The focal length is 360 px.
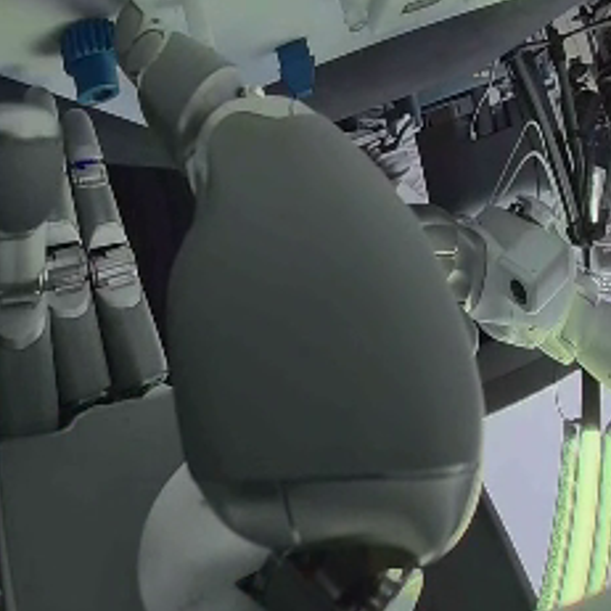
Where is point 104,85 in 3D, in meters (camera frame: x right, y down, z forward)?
(-0.064, -0.057, 0.093)

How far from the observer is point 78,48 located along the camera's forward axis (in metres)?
0.083

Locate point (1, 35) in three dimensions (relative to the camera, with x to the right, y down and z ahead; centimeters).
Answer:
(-9.0, -6.4, 6.6)

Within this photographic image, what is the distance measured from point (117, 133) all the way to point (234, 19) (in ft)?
0.520

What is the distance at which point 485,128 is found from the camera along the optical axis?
1.373 m

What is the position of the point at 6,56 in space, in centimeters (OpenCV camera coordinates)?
(-9.8, -6.5, 7.7)

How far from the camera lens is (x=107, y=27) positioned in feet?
0.283

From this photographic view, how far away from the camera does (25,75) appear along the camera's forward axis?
0.304 feet

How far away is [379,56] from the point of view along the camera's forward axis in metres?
0.276

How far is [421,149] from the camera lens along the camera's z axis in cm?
146.2

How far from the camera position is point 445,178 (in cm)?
144.8

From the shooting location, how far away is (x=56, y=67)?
0.100 m

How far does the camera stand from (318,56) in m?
0.215
